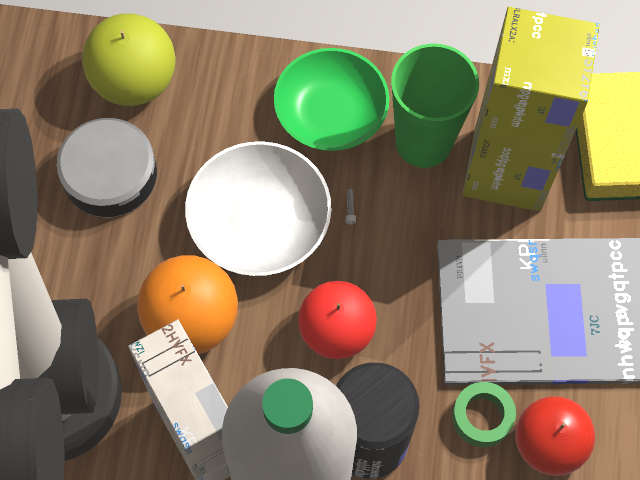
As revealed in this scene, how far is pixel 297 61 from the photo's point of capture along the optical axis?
1.170 meters

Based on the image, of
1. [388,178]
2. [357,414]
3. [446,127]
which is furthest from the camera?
[388,178]

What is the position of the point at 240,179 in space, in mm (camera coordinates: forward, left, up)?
(1145, 71, 54)

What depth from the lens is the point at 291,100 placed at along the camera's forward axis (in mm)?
1173

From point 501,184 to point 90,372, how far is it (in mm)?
388

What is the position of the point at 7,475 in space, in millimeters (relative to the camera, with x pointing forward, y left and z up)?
(697, 170, -128)

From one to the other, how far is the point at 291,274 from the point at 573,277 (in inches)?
9.64

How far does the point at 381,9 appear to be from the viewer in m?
2.112

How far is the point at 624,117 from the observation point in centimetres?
113.9

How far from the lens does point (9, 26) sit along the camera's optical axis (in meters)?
1.210

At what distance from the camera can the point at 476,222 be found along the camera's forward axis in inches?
44.87

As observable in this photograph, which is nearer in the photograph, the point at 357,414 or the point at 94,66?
the point at 357,414

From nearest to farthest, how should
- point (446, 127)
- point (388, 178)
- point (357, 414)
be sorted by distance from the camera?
point (357, 414) < point (446, 127) < point (388, 178)

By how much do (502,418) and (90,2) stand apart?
4.239 feet

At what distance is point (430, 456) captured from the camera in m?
1.061

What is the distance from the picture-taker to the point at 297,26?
6.887 ft

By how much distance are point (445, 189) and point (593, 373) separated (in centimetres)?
21.0

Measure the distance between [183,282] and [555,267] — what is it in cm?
32.5

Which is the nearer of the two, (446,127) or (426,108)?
(446,127)

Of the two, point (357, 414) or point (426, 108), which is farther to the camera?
point (426, 108)

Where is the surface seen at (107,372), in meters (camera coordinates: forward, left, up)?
(1.050, 0.174, -0.109)

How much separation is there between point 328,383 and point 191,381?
12.5 centimetres

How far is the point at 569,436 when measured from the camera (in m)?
1.010
